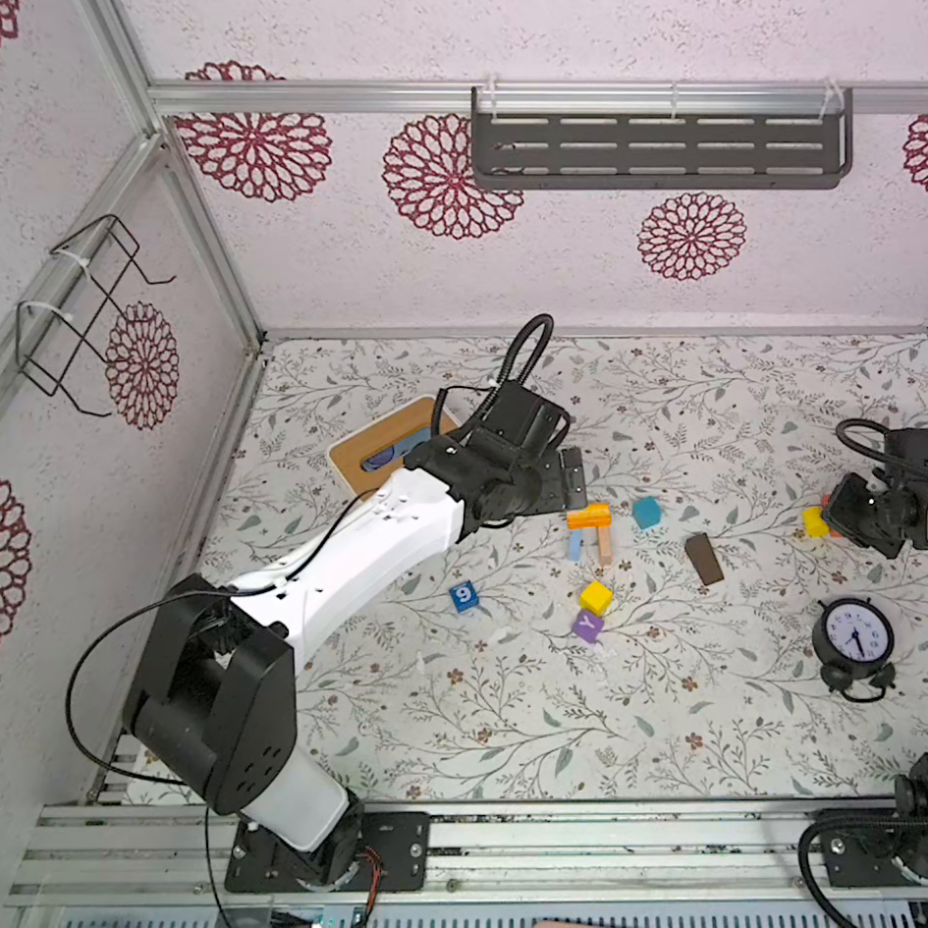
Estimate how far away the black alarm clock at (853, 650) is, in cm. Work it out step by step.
Edge pixels: (815, 653), (891, 648)
True size ≈ 9.0 cm
Size in the image = sqrt((891 - 815)^2 + (653 - 648)^2) = 76 px
Focal length ≈ 730 px
Depth = focal length * true size / size in the image = 730 * 9.0 / 76 = 86.4 cm
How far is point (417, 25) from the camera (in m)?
0.894
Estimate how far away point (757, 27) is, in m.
0.903
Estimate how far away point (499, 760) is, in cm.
81.8
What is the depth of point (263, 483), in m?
1.046
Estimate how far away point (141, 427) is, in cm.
97.2
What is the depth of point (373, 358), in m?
1.206
